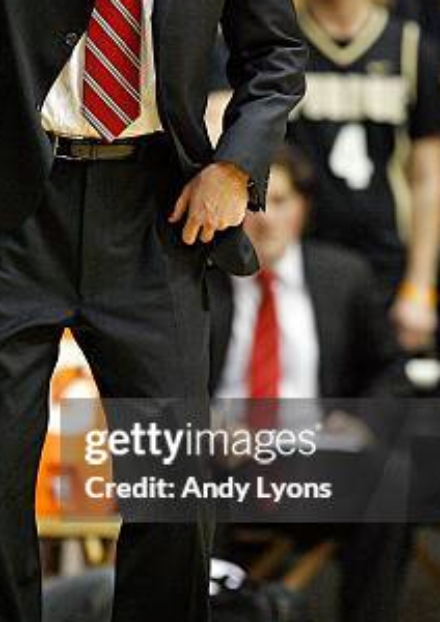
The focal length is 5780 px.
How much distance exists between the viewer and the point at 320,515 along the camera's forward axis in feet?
66.4

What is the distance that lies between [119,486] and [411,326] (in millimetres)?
9692

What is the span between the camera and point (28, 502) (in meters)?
10.7

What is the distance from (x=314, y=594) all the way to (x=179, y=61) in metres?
10.8

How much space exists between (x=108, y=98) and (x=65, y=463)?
327 inches

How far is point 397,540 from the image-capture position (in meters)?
19.9

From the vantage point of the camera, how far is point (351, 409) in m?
20.2

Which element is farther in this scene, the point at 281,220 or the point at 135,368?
the point at 281,220

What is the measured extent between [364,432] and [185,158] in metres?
9.50

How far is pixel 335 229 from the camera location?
2135 centimetres

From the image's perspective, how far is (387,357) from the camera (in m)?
20.4

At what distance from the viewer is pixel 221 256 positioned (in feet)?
36.1

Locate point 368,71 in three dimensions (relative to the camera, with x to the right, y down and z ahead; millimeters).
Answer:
(546, -882, 21268)

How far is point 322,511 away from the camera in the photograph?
2020cm

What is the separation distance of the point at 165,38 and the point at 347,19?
1062 cm

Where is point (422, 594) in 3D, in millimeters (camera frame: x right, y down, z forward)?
(766, 1072, 21902)

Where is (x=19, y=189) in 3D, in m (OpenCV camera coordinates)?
(-0.37, -0.22, 10.64)

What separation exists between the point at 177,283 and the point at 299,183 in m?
9.24

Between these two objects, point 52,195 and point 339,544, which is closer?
point 52,195

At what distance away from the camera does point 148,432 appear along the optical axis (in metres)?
11.0
